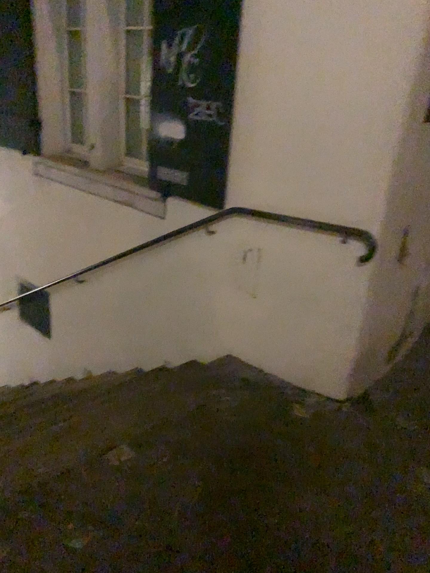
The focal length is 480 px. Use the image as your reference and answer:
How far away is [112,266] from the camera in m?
3.56

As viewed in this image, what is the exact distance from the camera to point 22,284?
479 cm

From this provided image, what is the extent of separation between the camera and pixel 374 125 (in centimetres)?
194

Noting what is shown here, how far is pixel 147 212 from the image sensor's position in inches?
123

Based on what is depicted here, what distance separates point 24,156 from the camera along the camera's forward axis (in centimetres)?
399

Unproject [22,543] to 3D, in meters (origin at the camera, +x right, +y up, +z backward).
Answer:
(-0.62, -0.86, -1.55)

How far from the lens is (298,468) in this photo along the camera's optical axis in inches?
74.9

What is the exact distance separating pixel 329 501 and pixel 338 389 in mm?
690

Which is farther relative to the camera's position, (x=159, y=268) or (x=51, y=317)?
(x=51, y=317)

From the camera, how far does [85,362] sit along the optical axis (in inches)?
162

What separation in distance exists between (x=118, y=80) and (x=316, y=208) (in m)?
1.82

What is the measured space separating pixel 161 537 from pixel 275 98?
6.21 ft

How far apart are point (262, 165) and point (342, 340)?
95cm

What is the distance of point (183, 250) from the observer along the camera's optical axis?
9.75 ft

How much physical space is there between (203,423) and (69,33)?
119 inches

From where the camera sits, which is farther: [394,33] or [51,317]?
[51,317]

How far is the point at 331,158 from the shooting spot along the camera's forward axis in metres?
2.11

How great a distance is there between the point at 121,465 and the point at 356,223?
142 centimetres

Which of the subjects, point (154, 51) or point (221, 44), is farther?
point (154, 51)

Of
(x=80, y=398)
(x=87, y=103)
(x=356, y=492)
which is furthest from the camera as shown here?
(x=87, y=103)

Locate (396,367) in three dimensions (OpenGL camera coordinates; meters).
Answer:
(1.00, -0.48, -2.60)

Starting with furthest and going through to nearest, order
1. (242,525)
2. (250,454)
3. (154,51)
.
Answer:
(154,51), (250,454), (242,525)

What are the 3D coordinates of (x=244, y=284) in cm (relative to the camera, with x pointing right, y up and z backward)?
(17, -2, -265)
